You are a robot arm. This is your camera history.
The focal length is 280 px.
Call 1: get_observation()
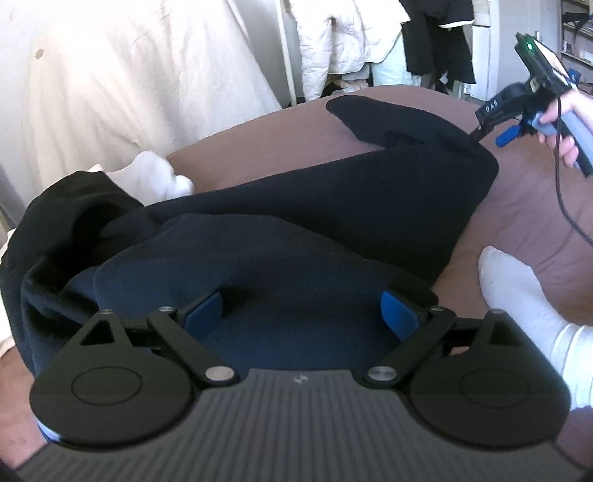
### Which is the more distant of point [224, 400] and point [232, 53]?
My answer is point [232, 53].

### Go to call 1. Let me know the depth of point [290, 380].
Its depth is about 6.0 cm.

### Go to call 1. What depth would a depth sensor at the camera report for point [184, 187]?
39.9 cm.

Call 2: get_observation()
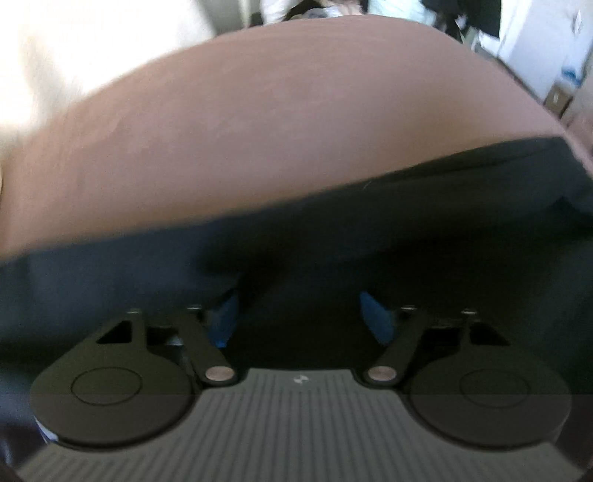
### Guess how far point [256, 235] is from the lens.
About 15.0 cm.

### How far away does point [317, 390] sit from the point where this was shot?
The depth is 5.8 cm.

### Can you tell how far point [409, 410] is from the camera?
About 4.9 cm from the camera.

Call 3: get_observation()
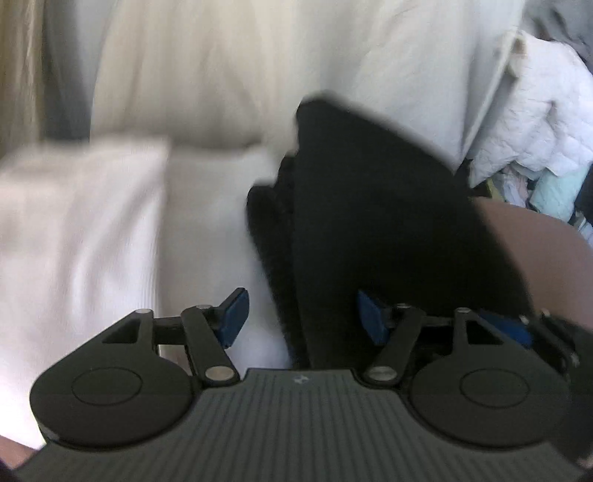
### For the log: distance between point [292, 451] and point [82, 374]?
That's roughly 5.7 cm.

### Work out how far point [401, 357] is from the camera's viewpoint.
It's 6.8 cm away.

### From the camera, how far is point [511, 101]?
It's about 55.1 cm away.

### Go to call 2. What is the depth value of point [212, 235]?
It's 14.9 cm away.

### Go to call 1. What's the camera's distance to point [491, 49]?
That's 197.9 cm.

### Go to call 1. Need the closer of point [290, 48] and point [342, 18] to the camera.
Point [342, 18] is the nearer one.

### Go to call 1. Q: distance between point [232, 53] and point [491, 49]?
Approximately 292.0 cm.

